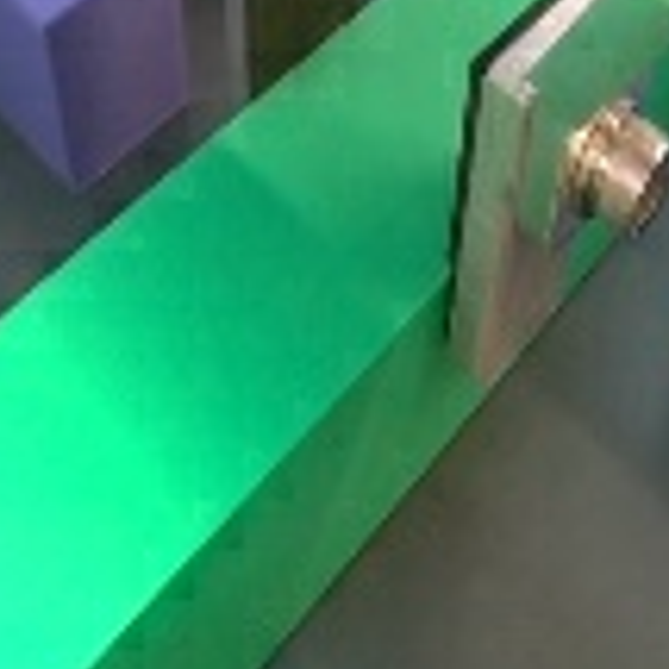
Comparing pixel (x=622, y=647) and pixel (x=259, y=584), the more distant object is pixel (x=622, y=647).
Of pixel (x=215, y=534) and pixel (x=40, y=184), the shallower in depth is pixel (x=215, y=534).
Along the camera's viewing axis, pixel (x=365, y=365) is five inches out.
